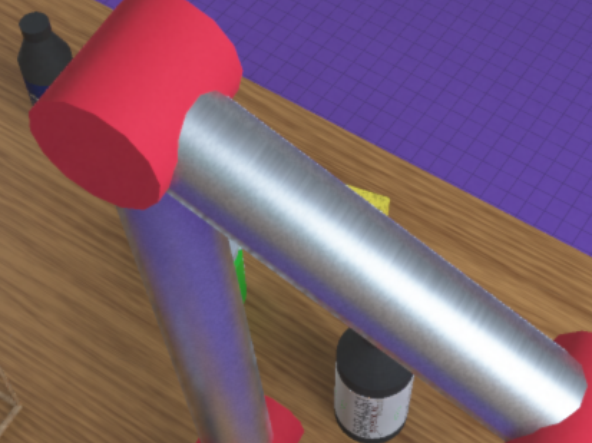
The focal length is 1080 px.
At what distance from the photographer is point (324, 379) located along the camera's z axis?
3.380 ft

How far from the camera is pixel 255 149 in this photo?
1.529ft

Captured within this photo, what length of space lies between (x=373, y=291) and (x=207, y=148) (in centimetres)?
9.4

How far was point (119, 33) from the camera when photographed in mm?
461

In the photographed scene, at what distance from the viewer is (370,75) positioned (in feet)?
6.835

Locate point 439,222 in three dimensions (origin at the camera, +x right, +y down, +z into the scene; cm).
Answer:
(15.0, 0.2, 112.9)

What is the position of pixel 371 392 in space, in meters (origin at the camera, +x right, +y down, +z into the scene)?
(0.063, 0.142, 0.900)

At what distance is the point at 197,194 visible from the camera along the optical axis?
0.469 metres

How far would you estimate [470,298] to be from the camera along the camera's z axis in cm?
47.8

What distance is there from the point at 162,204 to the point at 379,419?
1.627 feet

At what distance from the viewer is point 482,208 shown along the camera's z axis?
1.138 meters

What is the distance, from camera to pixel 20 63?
111.2cm

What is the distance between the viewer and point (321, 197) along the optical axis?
0.469 meters

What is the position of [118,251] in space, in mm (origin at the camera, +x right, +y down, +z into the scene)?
(-183, 31, 1116)
